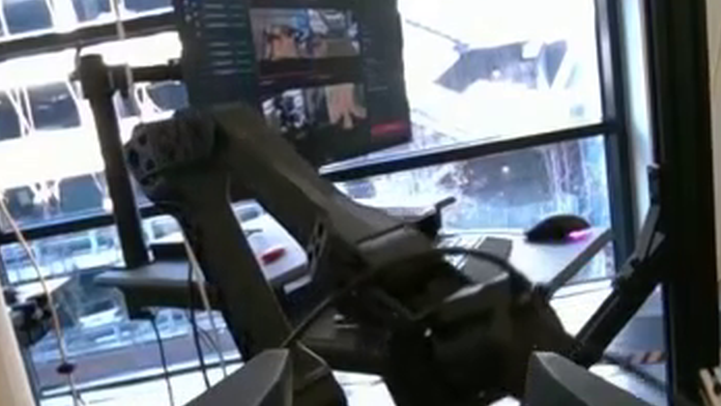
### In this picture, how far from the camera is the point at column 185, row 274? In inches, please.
44.7 inches

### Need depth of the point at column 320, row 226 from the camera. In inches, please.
19.3 inches

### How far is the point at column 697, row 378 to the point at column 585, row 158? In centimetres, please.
308.5 centimetres

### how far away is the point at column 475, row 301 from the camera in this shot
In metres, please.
0.423 metres

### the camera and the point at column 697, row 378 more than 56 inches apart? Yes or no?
no

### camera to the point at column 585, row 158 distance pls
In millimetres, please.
3518 millimetres

